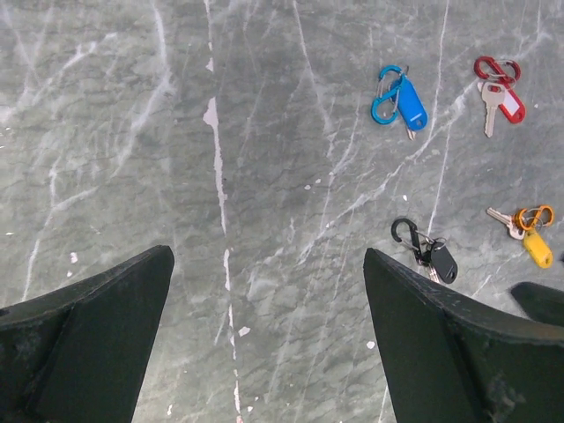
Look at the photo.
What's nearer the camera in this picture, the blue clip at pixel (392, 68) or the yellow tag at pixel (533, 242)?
The blue clip
